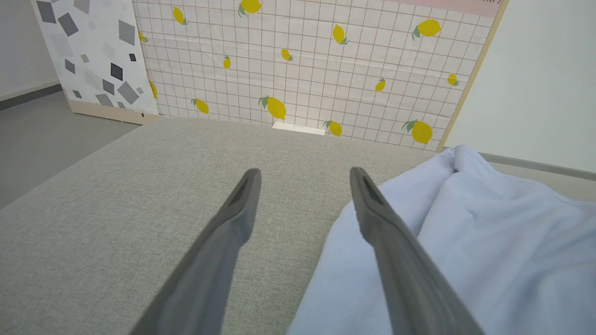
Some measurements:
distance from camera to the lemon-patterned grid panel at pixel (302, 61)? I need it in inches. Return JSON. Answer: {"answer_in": 33.0}
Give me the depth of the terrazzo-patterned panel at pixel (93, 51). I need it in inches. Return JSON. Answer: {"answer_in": 37.9}
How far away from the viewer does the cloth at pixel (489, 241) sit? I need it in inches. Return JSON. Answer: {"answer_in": 8.6}
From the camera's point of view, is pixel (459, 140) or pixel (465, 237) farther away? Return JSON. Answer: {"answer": "pixel (459, 140)"}
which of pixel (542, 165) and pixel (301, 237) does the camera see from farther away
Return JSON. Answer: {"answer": "pixel (542, 165)"}
